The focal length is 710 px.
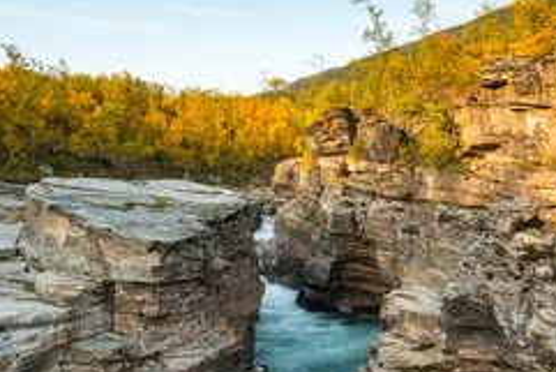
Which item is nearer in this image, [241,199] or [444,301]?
[444,301]

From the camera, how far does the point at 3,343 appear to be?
2071 centimetres

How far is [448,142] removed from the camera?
2848 cm

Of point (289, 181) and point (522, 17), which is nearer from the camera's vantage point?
point (522, 17)

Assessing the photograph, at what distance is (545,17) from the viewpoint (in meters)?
28.3

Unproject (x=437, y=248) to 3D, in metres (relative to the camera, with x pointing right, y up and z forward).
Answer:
(6.45, -2.51, 28.07)

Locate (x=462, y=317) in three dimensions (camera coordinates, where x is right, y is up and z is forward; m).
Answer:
(6.08, -4.34, 22.59)

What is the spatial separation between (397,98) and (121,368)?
1842 cm

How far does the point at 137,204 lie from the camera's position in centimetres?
2699

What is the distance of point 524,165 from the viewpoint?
2448 cm

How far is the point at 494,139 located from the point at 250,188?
171 ft

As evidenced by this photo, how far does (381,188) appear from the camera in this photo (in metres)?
32.0

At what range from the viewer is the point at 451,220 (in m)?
27.4

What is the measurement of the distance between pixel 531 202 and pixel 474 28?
18.7 m

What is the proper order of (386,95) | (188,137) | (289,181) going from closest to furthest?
(386,95) → (289,181) → (188,137)

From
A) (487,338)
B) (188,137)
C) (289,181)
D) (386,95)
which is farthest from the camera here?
(188,137)

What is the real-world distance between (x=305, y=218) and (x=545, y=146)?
17752 millimetres

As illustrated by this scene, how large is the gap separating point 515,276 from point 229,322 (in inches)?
400

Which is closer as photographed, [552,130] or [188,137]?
[552,130]

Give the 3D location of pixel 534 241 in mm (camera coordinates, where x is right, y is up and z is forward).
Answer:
(7928, -1691, 20969)

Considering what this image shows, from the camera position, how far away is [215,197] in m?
29.4

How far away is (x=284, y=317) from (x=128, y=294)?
12.6m

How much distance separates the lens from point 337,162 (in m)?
36.3
